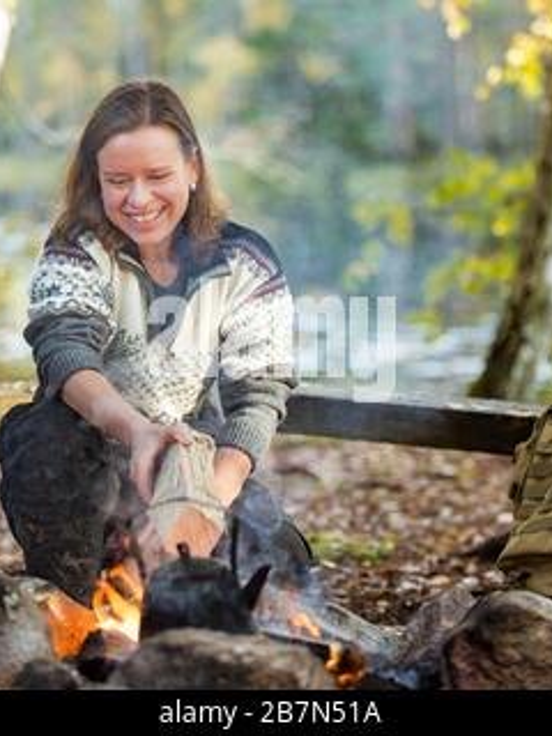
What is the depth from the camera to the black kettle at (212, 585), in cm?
293.6
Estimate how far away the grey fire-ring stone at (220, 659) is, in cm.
266.2
